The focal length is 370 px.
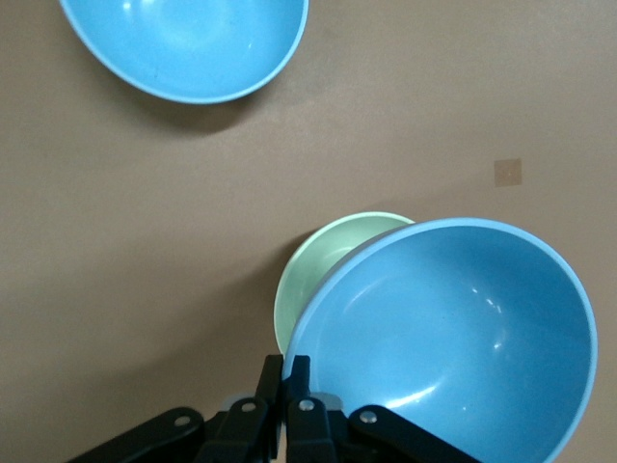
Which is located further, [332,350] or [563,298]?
[332,350]

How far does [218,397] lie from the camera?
0.29 m

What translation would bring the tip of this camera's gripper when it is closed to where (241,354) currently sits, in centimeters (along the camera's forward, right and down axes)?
(12.6, -4.4, 3.0)

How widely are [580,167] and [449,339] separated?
11.32 inches

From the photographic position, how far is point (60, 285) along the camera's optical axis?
0.831ft

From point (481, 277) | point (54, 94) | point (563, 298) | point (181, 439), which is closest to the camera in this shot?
point (181, 439)

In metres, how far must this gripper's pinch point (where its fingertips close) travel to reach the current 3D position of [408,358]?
0.06

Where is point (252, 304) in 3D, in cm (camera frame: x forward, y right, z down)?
(28.9, -4.6, 5.3)

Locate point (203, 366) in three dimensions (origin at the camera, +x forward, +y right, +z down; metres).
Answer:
(0.284, -0.082, 0.099)

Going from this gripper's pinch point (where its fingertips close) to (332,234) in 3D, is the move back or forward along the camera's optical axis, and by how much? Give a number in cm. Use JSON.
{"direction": "forward", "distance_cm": 8.2}

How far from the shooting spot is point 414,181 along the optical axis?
0.31m

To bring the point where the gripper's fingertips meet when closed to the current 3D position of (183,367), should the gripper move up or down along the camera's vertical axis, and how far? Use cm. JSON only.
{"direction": "down", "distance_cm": 3.7}

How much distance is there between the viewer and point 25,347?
25.2 cm

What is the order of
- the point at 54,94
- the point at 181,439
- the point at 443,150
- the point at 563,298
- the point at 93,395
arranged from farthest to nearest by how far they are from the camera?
the point at 443,150 → the point at 93,395 → the point at 54,94 → the point at 563,298 → the point at 181,439

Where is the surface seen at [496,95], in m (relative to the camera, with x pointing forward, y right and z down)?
(0.326, 0.162, -0.123)

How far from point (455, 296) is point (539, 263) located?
0.04 m

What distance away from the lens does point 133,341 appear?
0.883ft

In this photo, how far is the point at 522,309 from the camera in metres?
0.17

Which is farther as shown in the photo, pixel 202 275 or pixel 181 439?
pixel 202 275

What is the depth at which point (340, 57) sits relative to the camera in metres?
0.29

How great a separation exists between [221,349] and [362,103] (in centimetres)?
22.1

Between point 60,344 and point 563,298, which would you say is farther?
point 60,344

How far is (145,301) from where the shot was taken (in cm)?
26.8

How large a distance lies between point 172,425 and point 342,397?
0.09 metres

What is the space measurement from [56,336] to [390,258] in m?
0.24

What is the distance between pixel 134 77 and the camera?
8.33 inches

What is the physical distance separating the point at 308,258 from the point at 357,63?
160 mm
